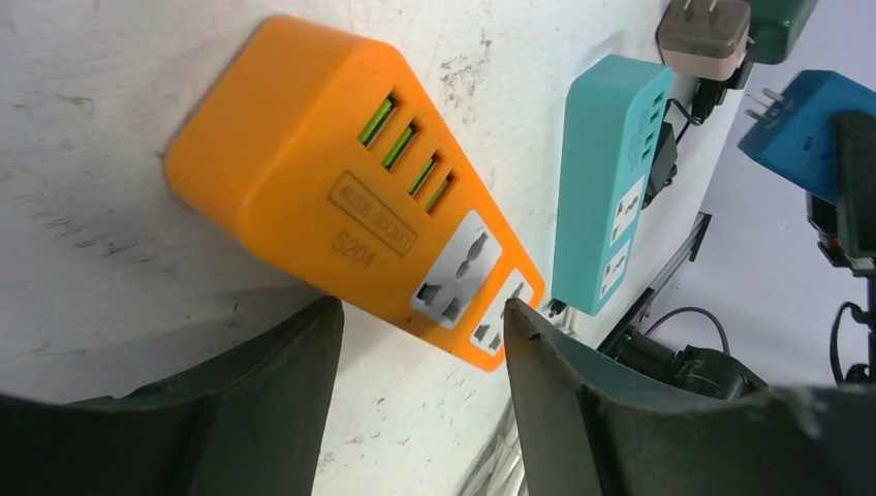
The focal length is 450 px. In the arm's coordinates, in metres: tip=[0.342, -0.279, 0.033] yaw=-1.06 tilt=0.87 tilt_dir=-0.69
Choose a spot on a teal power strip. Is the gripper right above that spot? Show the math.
Teal power strip: pixel (616, 100)
Spot straight below the gripper: (420, 304)
Offset right in the image: about 0.124 m
Offset up in the image: about 0.042 m
Image right, in the arm's axes = (cos(yaw), sin(yaw)) = (cos(-1.06), sin(-1.06)) = (0.489, -0.872)
Image up, in the arm's axes = (-sin(yaw), cos(yaw)) = (0.872, 0.489)
Move = offset right * image right + offset up * image up = 0.124 * (0.489, -0.872) + 0.042 * (0.872, 0.489) = (0.097, -0.088) m
Goal = tip + move = (0.342, -0.279) + (0.097, -0.088) = (0.439, -0.367) m
Length of the move = sqrt(0.097^2 + (-0.088)^2) = 0.131 m
Lined up (within 0.02 m)? 0.131 >= 0.02, so no
